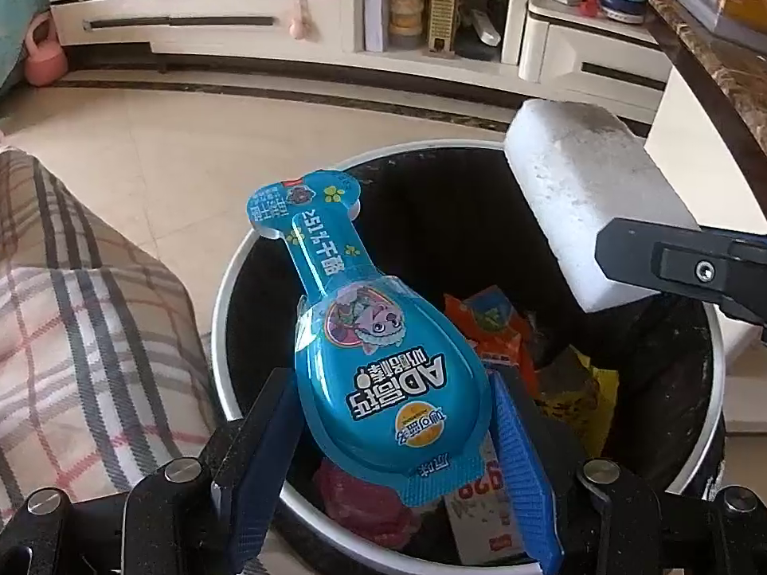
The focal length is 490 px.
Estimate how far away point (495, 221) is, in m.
0.26
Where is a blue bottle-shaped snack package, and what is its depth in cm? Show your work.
Pixel: (371, 351)
Edges: (294, 360), (445, 316)
Span in pixels = sqrt((445 - 294)^2 + (360 - 316)^2) = 157 px
True span ≈ 3.9 cm
Distance = focal length * true span / span in pixels = 490 * 3.9 / 157 = 12.2 cm
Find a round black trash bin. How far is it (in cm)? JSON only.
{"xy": [256, 273], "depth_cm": 19.5}
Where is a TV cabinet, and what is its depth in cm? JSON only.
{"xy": [287, 9], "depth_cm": 115.3}
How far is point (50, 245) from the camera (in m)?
0.22
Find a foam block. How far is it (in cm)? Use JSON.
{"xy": [590, 200], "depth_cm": 14.8}
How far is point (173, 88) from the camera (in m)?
1.33
